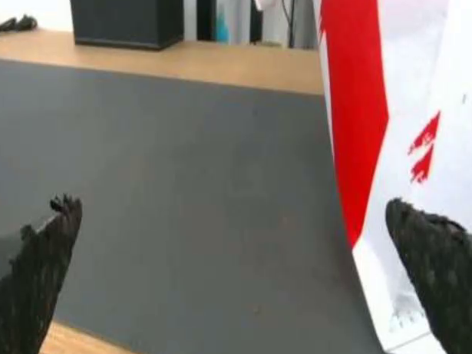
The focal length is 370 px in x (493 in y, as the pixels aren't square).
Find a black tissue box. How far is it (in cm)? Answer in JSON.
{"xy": [116, 12], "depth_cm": 73.1}
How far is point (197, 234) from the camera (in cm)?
28.1
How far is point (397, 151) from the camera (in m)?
0.182
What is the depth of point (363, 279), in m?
0.210
